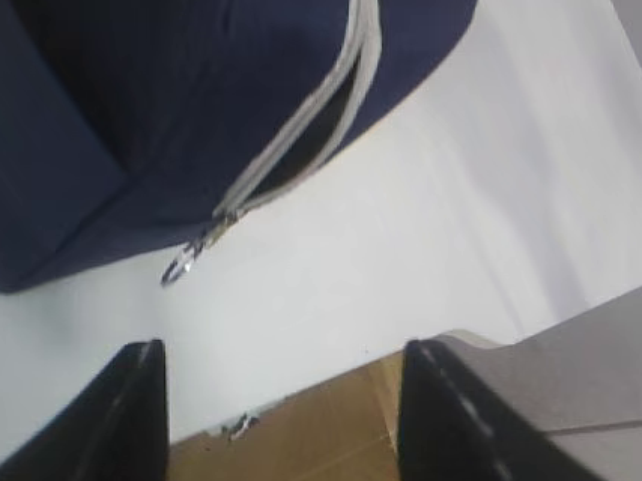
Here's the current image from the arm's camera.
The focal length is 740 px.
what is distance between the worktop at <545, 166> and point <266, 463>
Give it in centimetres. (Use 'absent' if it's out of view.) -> 79.0 cm.
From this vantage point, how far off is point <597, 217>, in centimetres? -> 66.0 cm.
